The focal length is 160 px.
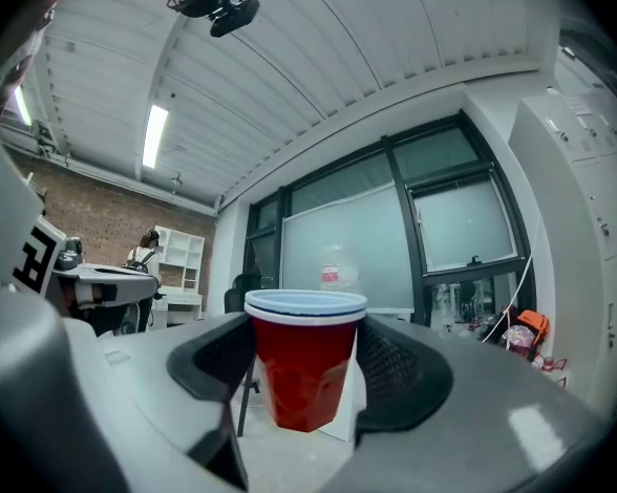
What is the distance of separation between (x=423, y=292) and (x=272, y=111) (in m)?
2.321

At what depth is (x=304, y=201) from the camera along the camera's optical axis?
229.6 centimetres

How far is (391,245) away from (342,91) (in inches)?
65.06

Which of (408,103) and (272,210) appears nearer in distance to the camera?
(408,103)

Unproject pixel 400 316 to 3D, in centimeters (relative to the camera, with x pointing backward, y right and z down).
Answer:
(-120.3, 78.7, 60.7)

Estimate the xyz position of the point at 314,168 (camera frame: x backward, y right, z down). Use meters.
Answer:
(-2.054, 0.083, -1.089)

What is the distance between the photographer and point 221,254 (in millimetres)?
2870

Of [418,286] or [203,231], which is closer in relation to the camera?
[418,286]

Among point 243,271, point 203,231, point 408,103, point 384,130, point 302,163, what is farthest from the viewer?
point 203,231

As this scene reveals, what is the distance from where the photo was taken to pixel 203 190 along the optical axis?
2849 millimetres

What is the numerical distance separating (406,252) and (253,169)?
2521 mm

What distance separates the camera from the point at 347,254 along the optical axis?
0.955m

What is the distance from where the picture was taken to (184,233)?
268.8 centimetres

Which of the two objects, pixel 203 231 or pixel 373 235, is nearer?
pixel 373 235

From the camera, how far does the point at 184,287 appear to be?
258.8 cm

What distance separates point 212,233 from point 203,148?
1995 mm

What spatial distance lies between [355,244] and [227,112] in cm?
209.8

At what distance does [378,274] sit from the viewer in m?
1.398

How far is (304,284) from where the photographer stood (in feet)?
6.305

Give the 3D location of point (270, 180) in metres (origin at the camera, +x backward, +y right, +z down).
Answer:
(-2.339, -0.606, -1.035)

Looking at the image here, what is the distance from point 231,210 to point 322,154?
2.151 metres

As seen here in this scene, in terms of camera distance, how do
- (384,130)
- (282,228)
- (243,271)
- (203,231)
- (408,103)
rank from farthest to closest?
(203,231) → (243,271) → (282,228) → (384,130) → (408,103)

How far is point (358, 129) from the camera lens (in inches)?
55.57
